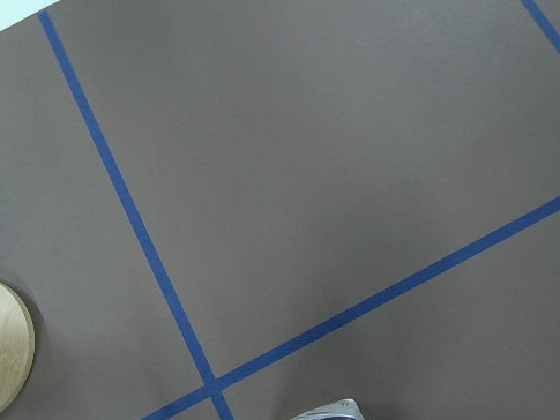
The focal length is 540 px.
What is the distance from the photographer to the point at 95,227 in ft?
1.556

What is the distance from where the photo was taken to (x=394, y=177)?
45.7 centimetres

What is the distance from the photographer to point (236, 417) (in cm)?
42.0

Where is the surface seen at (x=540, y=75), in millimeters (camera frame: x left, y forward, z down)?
(-226, 466, -117)

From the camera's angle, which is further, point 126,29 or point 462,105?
point 126,29

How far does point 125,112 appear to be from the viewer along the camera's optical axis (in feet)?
1.642

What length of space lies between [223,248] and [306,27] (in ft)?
0.719

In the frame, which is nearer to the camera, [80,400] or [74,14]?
[80,400]

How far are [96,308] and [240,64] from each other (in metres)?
0.252

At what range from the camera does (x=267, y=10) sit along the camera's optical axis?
1.681ft

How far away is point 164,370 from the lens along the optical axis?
435 millimetres

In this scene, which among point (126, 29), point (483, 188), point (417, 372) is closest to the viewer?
point (417, 372)

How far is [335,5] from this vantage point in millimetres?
506

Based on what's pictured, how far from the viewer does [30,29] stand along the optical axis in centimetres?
53.5

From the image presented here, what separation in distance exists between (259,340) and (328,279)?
0.075m

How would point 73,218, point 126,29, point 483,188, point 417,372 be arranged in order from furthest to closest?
point 126,29
point 73,218
point 483,188
point 417,372

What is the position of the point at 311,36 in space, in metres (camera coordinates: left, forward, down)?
(-0.029, 0.500, -0.159)

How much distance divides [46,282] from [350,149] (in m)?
0.287

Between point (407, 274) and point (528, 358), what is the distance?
11.2 cm

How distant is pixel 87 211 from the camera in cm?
47.9

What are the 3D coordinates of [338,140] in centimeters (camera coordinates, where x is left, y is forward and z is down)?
(-5.1, 47.1, -6.1)

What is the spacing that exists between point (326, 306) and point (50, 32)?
0.373 metres

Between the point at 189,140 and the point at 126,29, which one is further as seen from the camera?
the point at 126,29
